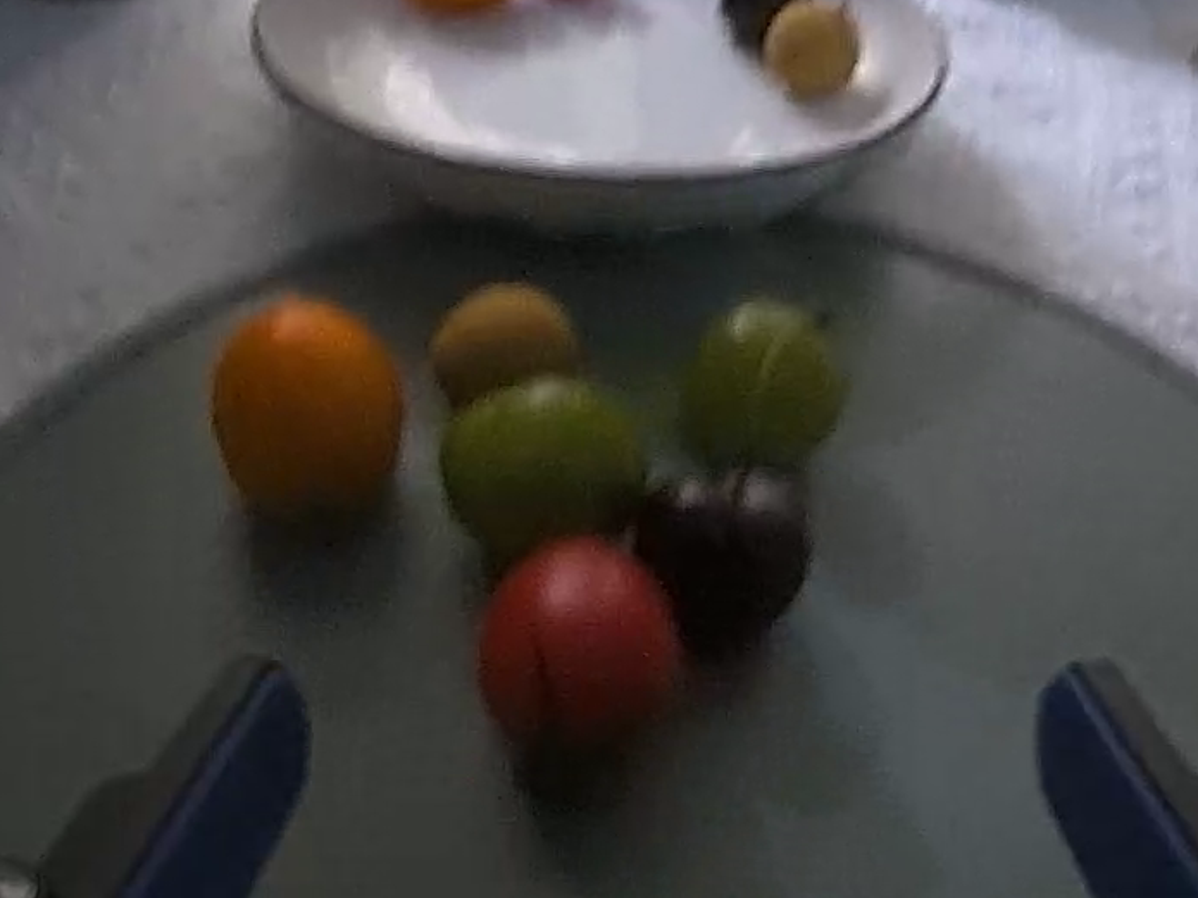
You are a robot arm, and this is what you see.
Splitting the picture with one vertical line so the dark plum at column 726, row 552 and the green fruit at column 535, row 467 land on different sides, which side gets the dark plum at column 726, row 552: right or left? Answer: right
Sorting the green fruit at column 535, row 467 and the dark plum at column 726, row 552 by pixel x in descending order, which comes first, the green fruit at column 535, row 467 or the dark plum at column 726, row 552? Answer: the dark plum
Going from the bottom of the image toward the top, which do you get to later: the green fruit at column 535, row 467 or the red fruit at column 576, row 640? Answer: the green fruit
Going from the bottom of the image toward the top, which do you get to later: the red fruit at column 576, row 640 or the brownish fruit at column 502, row 342? Answer: the brownish fruit
After a quarter turn clockwise of the image, which of the brownish fruit at column 502, row 342 or the dark plum at column 726, row 552 lies closer to the right edge? Answer: the brownish fruit
